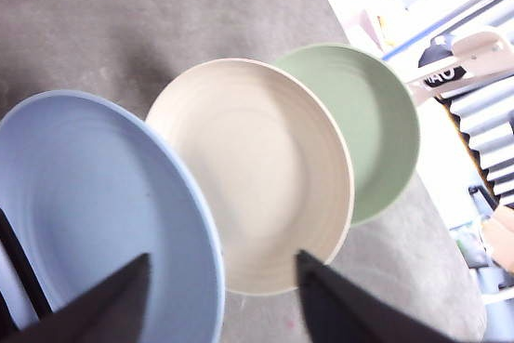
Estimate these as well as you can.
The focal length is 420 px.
The gap between the jaw tips and the blue plate at <97, 226> is about 17.8 cm.
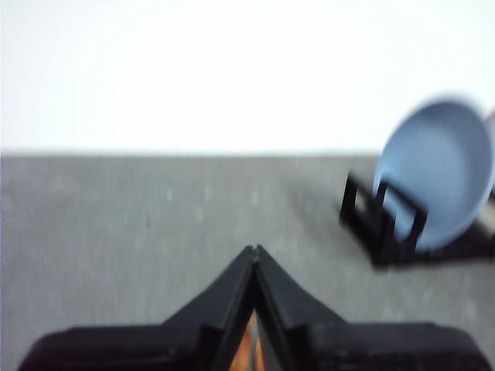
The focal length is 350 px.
The gap between the jaw tips and the rack at <383, 224> is about 34.7 cm.
